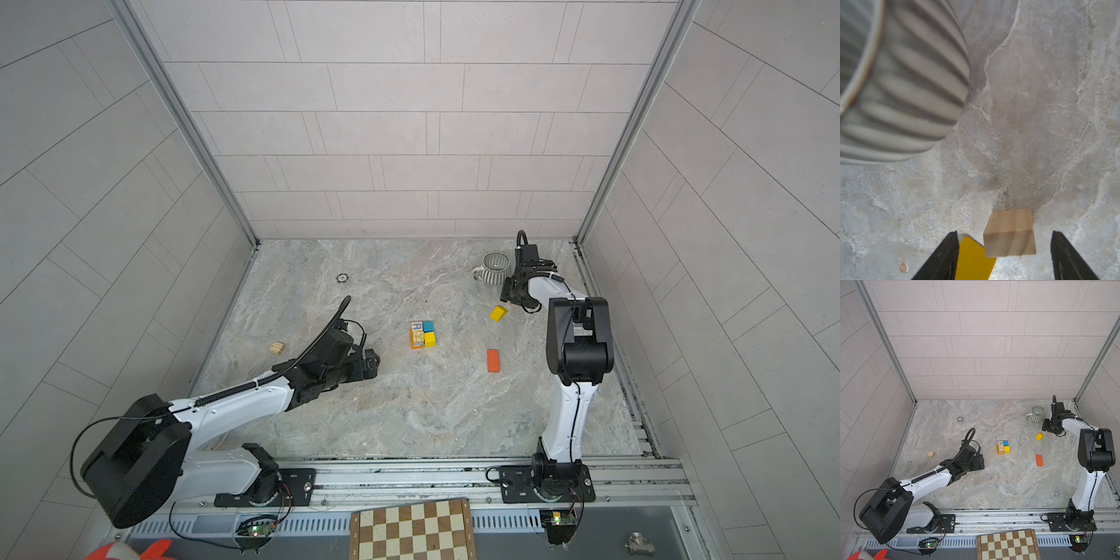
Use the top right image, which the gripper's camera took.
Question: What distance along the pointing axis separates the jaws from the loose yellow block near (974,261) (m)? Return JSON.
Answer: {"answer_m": 0.012}

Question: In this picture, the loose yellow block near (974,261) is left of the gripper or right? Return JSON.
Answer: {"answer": "left"}

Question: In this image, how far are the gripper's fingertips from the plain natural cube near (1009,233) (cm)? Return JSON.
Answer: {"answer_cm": 0.6}

